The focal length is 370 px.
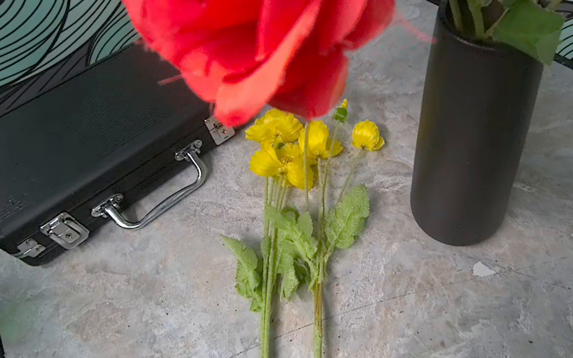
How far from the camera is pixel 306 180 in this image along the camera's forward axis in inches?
17.02

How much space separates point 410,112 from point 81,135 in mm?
404

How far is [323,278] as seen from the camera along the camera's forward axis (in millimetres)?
372

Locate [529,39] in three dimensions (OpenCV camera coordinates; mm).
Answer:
(140, -75, 194)

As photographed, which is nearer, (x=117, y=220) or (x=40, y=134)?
(x=117, y=220)

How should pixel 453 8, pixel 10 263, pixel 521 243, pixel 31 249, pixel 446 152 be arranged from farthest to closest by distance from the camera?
pixel 10 263 → pixel 31 249 → pixel 521 243 → pixel 446 152 → pixel 453 8

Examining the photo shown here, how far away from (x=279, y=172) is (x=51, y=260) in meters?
0.273

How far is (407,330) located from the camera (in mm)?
324

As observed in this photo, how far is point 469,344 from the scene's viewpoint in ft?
0.991

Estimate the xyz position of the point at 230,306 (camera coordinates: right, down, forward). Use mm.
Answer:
(-52, 120, 382)

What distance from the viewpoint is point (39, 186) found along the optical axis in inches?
17.59

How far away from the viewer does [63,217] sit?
43.8cm

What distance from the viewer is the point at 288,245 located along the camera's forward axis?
1.259 ft

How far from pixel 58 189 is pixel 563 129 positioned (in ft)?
1.907

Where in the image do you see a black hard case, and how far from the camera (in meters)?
[83, 147], 0.470 meters

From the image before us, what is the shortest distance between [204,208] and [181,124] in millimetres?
96

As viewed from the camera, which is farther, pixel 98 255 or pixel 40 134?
pixel 40 134

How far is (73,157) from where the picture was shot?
0.462 meters
